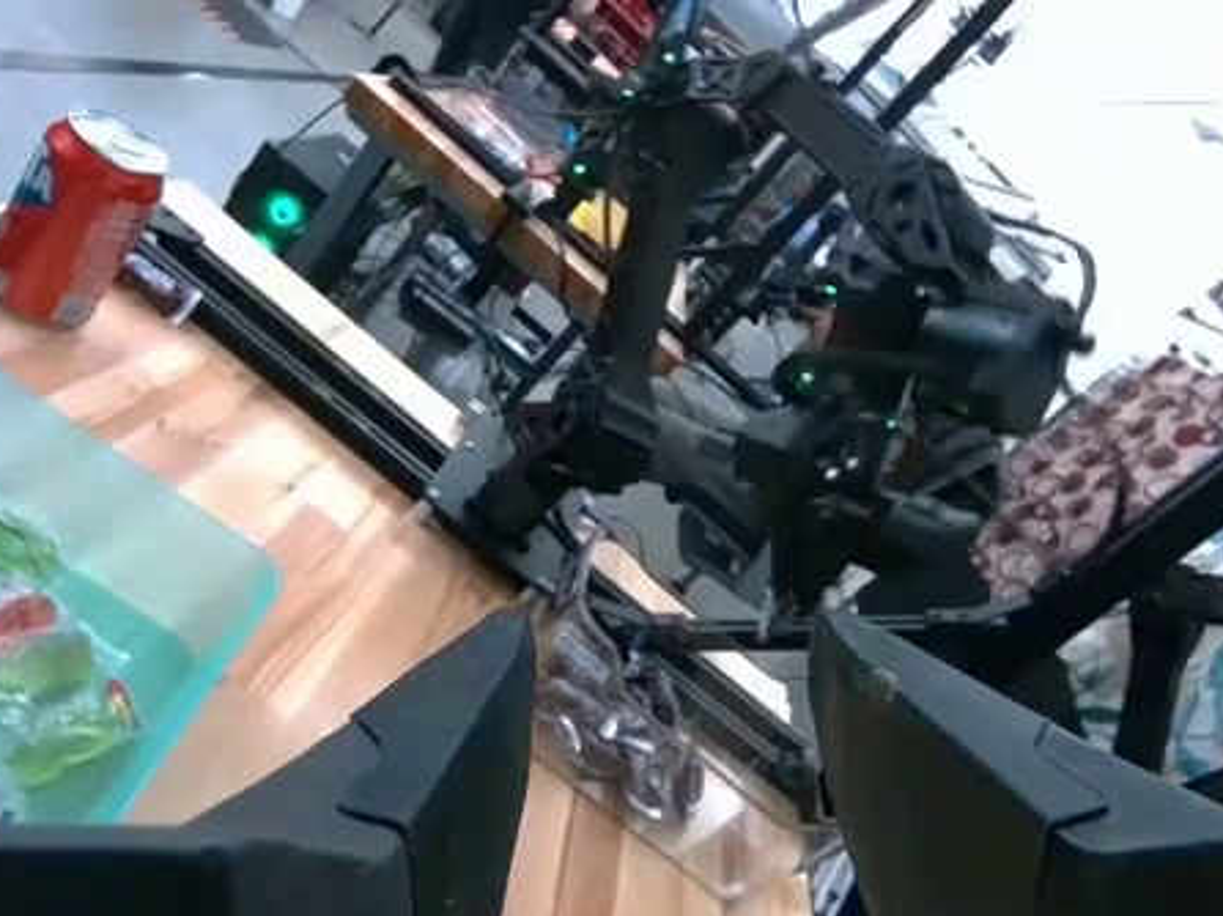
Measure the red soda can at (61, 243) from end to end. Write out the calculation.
Actual size ≈ 13.1 cm
Opposite edges: (22, 318), (124, 124)
Size in the image = √((124 − 22)² + (318 − 124)²) = 219 px
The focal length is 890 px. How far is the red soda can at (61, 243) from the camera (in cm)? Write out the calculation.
Distance from the camera = focal length × actual size / size in the image = 890 × 13.1 / 219 = 53.2 cm
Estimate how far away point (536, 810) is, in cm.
54.3
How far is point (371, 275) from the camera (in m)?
2.61
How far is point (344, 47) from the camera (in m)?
4.88
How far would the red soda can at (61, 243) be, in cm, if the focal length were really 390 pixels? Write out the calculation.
Distance from the camera = focal length × actual size / size in the image = 390 × 13.1 / 219 = 23.3 cm
